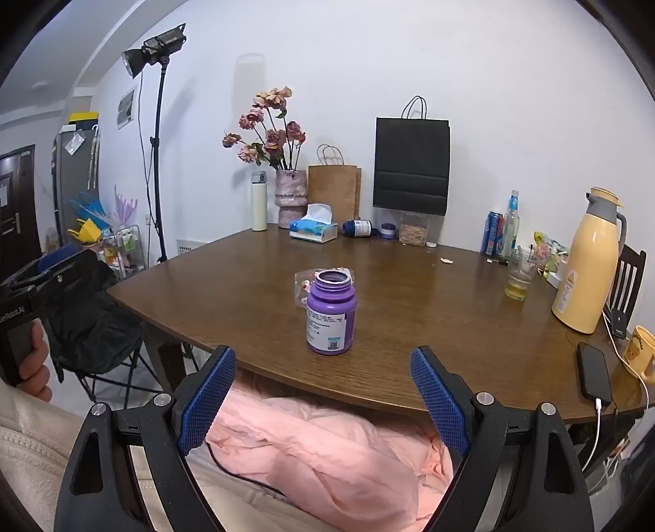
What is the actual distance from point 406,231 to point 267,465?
81.6 cm

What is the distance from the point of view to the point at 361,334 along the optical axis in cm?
36.9

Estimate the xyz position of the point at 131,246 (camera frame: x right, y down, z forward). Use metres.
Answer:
(-1.473, -0.243, 1.498)

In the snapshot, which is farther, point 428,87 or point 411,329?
point 428,87

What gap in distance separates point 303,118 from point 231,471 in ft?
3.818

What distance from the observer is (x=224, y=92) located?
0.981 m

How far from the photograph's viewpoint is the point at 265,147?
32.18 inches

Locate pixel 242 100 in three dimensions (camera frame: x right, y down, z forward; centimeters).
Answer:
(-40.0, -88.5, 97.1)

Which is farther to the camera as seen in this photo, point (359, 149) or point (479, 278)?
point (359, 149)

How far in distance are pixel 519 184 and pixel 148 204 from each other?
2212 mm

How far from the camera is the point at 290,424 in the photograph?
262mm

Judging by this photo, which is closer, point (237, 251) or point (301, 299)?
point (301, 299)

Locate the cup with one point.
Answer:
(305,282)

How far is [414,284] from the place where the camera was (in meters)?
0.547

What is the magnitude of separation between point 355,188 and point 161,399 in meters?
0.956

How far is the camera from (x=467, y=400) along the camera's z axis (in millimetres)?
68

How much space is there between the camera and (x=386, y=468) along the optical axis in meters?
0.213

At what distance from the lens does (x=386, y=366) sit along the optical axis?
30.2 cm
